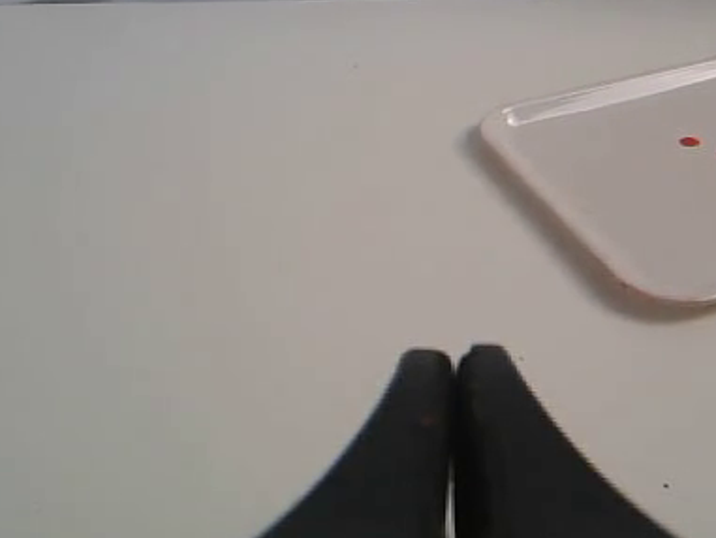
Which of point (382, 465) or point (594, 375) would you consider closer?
point (382, 465)

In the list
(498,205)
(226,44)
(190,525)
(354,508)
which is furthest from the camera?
(226,44)

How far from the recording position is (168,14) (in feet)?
2.16

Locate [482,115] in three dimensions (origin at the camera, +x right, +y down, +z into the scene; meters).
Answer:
(0.070, -0.087, 0.517)

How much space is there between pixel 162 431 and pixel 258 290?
0.08m

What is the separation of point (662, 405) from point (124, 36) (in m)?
0.45

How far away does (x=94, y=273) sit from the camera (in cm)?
42.3

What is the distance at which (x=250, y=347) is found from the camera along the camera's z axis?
1.238 feet

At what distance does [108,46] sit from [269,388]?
0.35m

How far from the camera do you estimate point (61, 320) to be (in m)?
0.40

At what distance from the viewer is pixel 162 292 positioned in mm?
410

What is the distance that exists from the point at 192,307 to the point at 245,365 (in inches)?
1.77

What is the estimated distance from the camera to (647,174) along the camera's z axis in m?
0.46

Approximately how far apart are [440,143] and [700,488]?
0.804ft

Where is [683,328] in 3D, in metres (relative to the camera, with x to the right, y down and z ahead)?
(0.132, 0.024, 0.368)

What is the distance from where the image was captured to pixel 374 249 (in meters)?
0.42

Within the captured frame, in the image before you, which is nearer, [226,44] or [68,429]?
[68,429]

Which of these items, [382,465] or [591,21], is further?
[591,21]

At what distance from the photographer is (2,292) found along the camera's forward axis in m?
0.42

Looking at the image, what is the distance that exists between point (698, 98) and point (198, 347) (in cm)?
32.4

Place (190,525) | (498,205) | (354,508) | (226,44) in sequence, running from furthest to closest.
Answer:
(226,44) → (498,205) → (190,525) → (354,508)

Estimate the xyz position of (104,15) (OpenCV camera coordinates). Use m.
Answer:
(-0.176, -0.177, 0.660)

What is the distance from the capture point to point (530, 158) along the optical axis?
0.48 metres
